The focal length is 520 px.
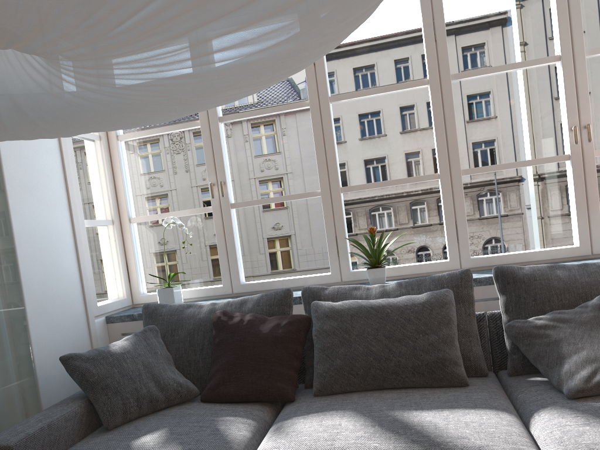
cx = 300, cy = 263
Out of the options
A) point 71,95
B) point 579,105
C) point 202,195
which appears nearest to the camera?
point 71,95

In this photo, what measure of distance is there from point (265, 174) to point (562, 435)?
6015cm

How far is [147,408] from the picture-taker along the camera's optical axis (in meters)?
2.28

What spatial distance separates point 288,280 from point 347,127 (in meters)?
57.4

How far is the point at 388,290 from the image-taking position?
247cm

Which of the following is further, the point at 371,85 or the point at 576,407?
the point at 371,85

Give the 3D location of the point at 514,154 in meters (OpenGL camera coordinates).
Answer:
(21.21, 10.79, -51.31)

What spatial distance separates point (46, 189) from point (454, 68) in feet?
185

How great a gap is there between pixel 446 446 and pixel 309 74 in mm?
2218

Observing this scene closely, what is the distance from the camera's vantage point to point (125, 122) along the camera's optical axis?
45.8 inches

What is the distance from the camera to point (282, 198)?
3.14 m

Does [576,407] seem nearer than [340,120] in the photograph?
Yes

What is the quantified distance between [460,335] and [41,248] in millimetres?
2074

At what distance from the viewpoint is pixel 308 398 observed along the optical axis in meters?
2.25

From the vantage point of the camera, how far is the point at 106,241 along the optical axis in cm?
3668

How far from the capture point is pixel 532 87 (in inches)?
1877

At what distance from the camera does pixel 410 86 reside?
294 centimetres

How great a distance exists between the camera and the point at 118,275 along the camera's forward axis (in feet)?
67.7

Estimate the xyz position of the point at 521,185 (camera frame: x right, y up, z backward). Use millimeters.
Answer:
(21922, 7761, -51218)

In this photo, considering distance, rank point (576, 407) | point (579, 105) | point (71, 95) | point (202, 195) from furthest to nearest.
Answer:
point (202, 195), point (579, 105), point (576, 407), point (71, 95)

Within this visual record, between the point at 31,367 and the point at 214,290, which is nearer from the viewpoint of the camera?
the point at 31,367

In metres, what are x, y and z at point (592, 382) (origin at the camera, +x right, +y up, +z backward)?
(1.04, -0.42, -1.85)

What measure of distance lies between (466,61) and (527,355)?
5643cm
